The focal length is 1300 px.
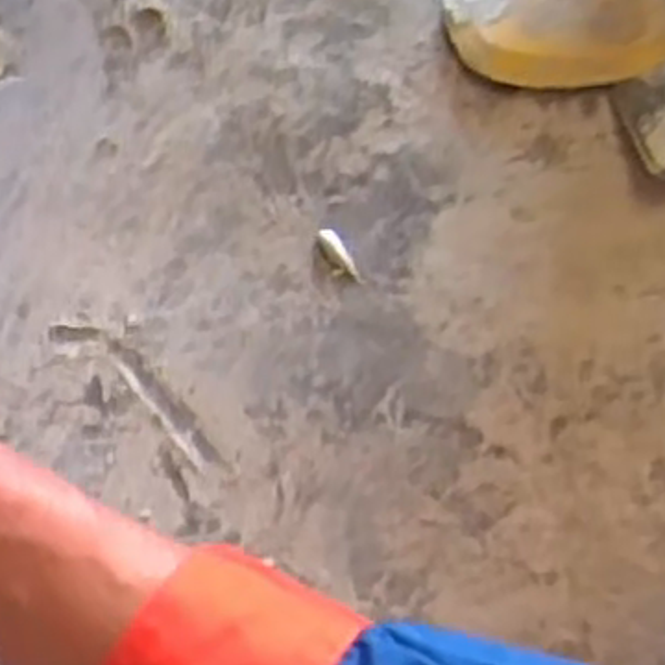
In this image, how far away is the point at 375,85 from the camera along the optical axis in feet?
1.98

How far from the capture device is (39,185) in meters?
0.58

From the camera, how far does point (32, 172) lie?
58.2 cm

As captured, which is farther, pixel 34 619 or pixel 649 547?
pixel 649 547

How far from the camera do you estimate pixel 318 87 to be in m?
0.60

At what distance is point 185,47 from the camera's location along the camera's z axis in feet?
1.95

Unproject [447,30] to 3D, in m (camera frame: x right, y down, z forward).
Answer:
(0.053, -0.140, 0.605)

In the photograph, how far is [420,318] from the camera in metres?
0.59

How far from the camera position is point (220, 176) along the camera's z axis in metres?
0.59

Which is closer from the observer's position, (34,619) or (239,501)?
(34,619)

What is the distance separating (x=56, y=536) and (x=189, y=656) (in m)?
0.05

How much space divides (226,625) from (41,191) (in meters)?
0.29

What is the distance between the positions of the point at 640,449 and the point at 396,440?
11.1 cm

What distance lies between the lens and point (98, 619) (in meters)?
0.35

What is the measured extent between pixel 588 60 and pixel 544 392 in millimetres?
154

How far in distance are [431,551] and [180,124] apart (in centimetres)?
22.4

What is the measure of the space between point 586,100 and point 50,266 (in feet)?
0.85

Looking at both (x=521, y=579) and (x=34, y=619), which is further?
(x=521, y=579)

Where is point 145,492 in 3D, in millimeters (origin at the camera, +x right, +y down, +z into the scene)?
(-83, 71, 571)

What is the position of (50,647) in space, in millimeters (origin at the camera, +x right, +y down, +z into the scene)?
(-78, 87, 353)

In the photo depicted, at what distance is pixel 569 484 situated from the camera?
0.59 metres
